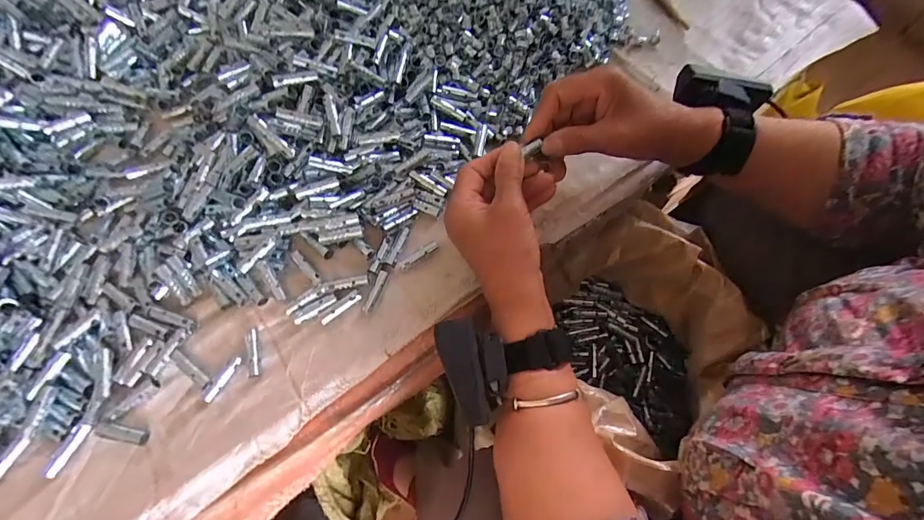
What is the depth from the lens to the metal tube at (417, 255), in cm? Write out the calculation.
Edges: (396, 269), (437, 242)
Actual span across the line of sight ≈ 4.4 cm
Span in pixels = √((437 - 396)² + (269 - 242)²) = 49 px
Focal length ≈ 400 px
Depth = focal length × actual span / span in pixels = 400 × 4.4 / 49 = 35.9 cm
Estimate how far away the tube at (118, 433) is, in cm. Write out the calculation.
Edges: (94, 427), (148, 439)
Actual span across the line of sight ≈ 4.3 cm
Span in pixels = √((148 - 94)² + (439 - 427)²) = 55 px
Depth = focal length × actual span / span in pixels = 400 × 4.3 / 55 = 31.3 cm
